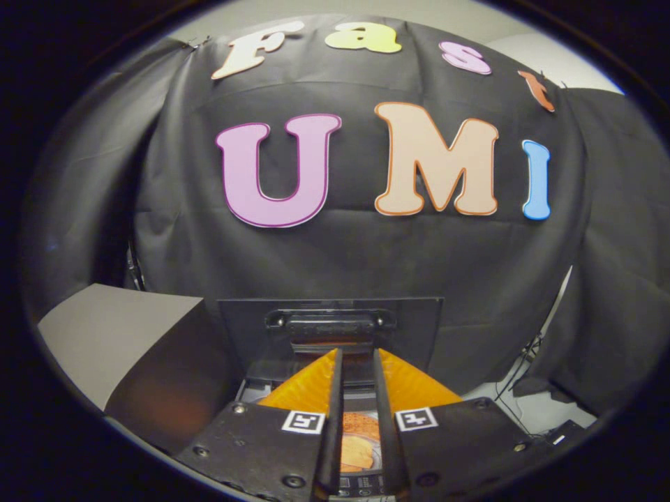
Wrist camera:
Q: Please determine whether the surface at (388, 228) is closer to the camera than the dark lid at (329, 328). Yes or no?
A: No.
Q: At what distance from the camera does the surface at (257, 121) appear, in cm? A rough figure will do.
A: About 45 centimeters.
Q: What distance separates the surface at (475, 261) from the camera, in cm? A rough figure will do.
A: About 52 centimeters.
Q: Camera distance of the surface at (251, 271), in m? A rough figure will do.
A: About 0.56 meters.
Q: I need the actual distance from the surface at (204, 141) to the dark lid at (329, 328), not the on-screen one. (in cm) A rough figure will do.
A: About 60 centimeters.
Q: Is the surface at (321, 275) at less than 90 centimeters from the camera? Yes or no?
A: Yes.
